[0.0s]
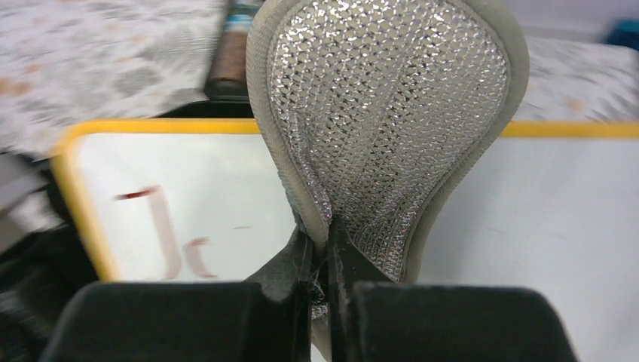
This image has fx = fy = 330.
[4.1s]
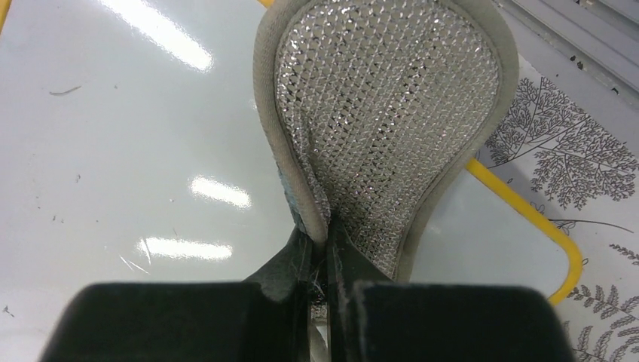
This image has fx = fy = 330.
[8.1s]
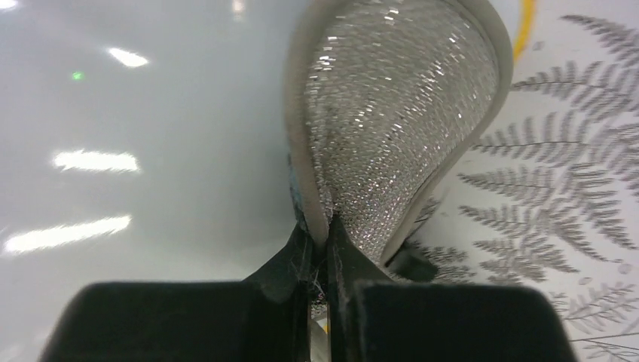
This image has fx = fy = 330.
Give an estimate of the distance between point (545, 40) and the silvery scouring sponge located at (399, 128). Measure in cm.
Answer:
About 9cm.
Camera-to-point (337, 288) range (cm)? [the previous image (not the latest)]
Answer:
About 7cm.
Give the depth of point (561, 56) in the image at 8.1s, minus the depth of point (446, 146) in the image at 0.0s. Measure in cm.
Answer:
4cm.
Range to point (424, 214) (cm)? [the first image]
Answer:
About 13cm.
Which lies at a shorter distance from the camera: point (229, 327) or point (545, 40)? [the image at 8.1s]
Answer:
Point (229, 327).
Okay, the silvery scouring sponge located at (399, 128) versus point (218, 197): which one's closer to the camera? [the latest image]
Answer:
The silvery scouring sponge located at (399, 128).
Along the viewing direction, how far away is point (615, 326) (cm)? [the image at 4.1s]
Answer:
About 17cm.
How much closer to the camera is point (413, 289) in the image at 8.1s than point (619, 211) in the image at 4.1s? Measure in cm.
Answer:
14cm.
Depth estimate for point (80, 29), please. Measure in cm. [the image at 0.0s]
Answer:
About 52cm.
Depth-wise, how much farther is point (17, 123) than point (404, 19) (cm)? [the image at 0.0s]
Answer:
About 35cm.
